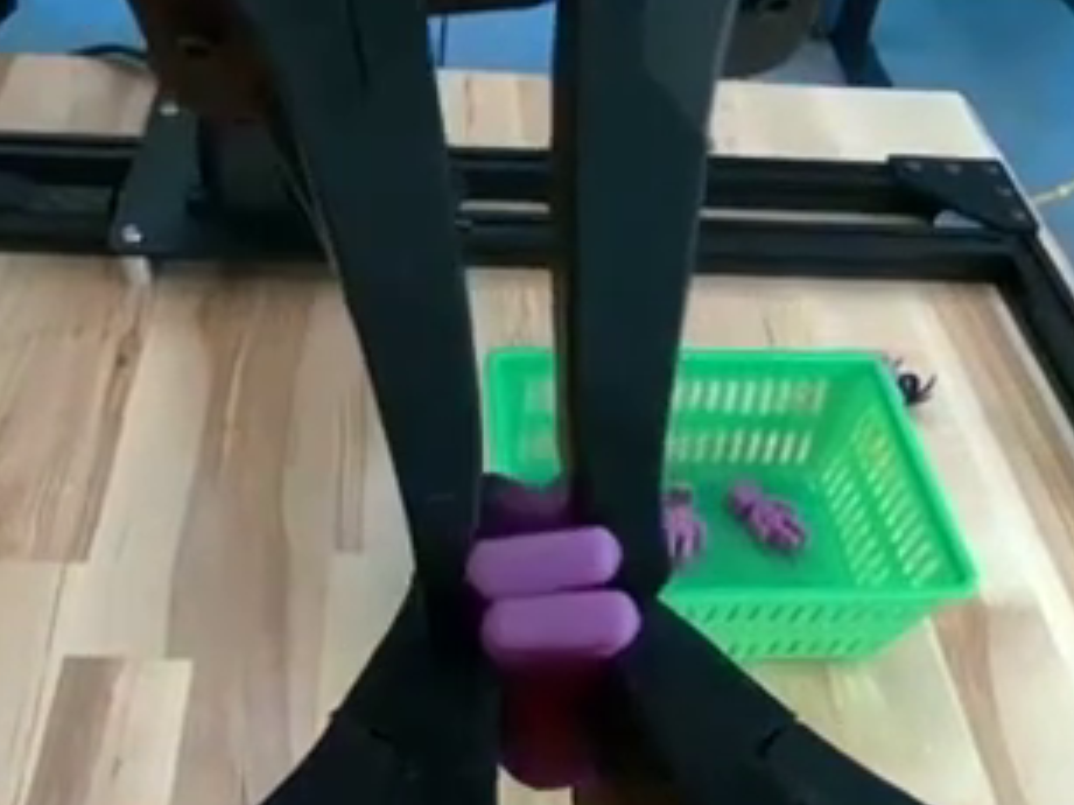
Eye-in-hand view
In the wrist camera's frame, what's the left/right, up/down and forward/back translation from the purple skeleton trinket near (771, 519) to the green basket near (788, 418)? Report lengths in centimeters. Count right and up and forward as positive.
+1.1, +3.9, +1.3
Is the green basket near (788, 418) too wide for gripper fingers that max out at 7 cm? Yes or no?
yes
